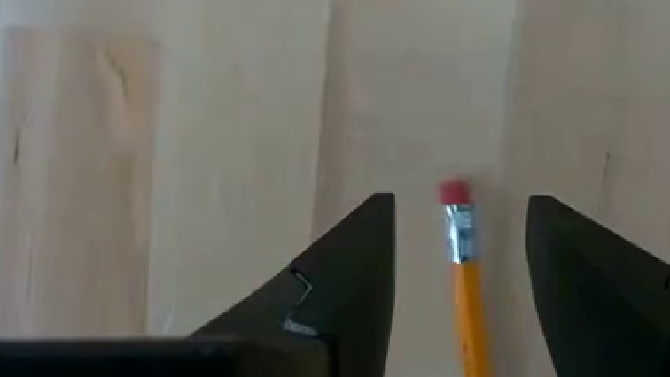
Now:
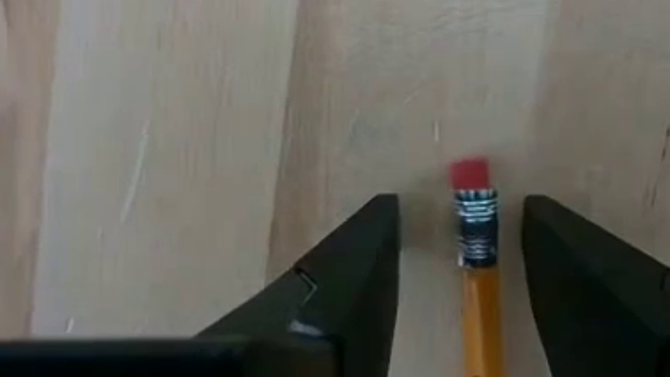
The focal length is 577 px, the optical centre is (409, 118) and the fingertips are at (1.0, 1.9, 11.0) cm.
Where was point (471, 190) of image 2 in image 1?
[454, 205]
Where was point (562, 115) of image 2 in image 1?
[523, 144]
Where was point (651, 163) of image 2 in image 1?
[596, 177]
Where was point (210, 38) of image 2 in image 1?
[263, 99]
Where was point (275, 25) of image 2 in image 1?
[309, 88]
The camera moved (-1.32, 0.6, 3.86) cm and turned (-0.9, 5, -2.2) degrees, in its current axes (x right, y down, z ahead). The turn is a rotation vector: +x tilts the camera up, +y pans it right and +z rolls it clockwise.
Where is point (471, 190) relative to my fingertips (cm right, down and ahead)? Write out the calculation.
Same point in image 1: (454, 205)
Lens distortion: small
Corrected for the turn = (454, 205) rotated by (0.9, -5, 2.2) degrees = (400, 196)
Shift in x = 400 − 471 = -71 px
Pixels from centre = 400 − 409 = -9 px
Depth = (focal length × move right − pixels from centre × move ahead) ÷ shift = (577 × (-1.32) − (-9) × 3.86) ÷ (-71) = (-761.64 − (-34.74)) ÷ (-71) = -726.9 ÷ (-71) = 10.2 cm
Right of the camera = (x − centre x) × depth ÷ focal length = (471 − 409) × 10.2 ÷ 577 = 1.1 cm
Down from the camera = (y − centre y) × depth ÷ focal length = (190 − 118) × 10.2 ÷ 577 = 1.3 cm
Offset = (right, down, depth) − fingertips = (1.1, 1.3, 10.2) − (1.0, 1.9, 11.0) = (0.1, -0.6, -0.8) cm
Between the fingers? yes
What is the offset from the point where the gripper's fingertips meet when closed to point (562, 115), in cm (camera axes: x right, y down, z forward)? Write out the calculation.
Same point in image 1: (523, 144)
Lens distortion: small
Corrected for the turn = (523, 144) rotated by (0.9, -5, 2.2) degrees = (471, 138)
Shift in x = 471 − 562 = -91 px
Pixels from centre = 471 − 409 = 62 px
Depth = (focal length × move right − pixels from centre × move ahead) ÷ shift = (577 × (-1.32) − 62 × 3.86) ÷ (-91) = (-761.64 − 239.32) ÷ (-91) = -1000.96 ÷ (-91) = 11.0 cm
Right of the camera = (x − centre x) × depth ÷ focal length = (562 − 409) × 11.0 ÷ 577 = 2.9 cm
Down from the camera = (y − centre y) × depth ÷ focal length = (115 − 118) × 11.0 ÷ 577 = -0.1 cm
Offset = (right, down, depth) − fingertips = (2.9, -0.1, 11.0) − (1.0, 1.9, 11.0) = (1.9, -2.0, 0.0) cm
Between the fingers? no
